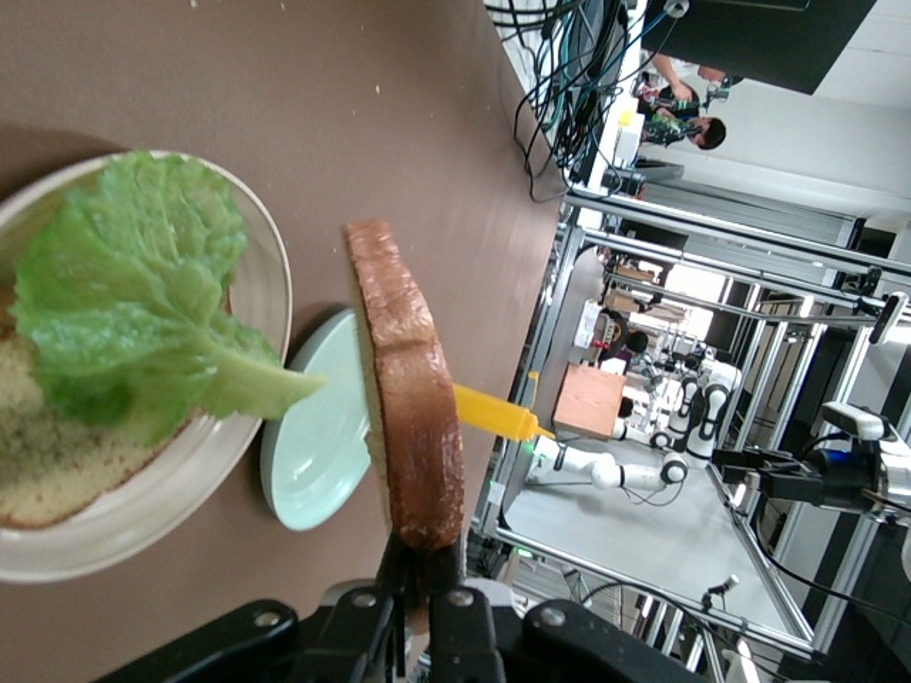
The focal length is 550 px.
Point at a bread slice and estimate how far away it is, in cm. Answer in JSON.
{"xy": [416, 434], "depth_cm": 13.3}
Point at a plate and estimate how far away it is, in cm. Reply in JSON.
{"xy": [140, 511], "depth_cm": 29.7}
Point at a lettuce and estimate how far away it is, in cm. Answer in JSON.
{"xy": [124, 278], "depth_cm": 21.5}
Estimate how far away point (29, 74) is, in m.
0.199
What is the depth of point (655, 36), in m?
0.893
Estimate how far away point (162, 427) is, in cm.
26.4
